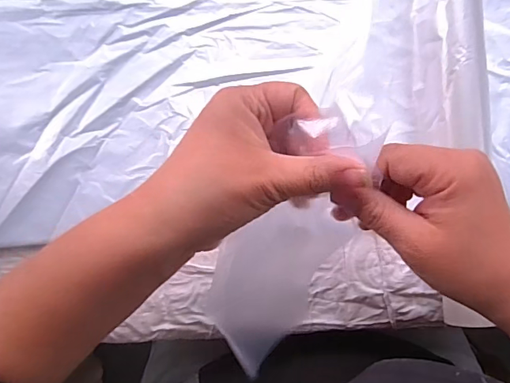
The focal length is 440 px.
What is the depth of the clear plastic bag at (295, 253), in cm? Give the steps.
Edge pixels: (356, 125), (233, 355)
Physical size ≈ 15.4 cm
Size in the image = √((356 - 233)² + (355 - 125)²) = 261 px
Distance = focal length · physical size / size in the image = 440 · 15.4 / 261 = 26.0 cm
